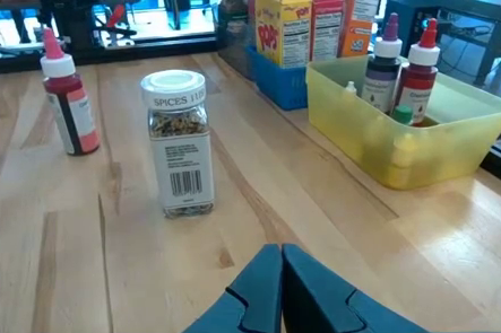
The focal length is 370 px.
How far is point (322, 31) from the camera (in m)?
0.437
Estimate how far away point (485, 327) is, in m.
0.222
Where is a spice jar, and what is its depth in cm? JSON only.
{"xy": [175, 91], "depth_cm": 24.1}
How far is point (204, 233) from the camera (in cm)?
28.9
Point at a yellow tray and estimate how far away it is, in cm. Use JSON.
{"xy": [411, 157], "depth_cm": 30.9}
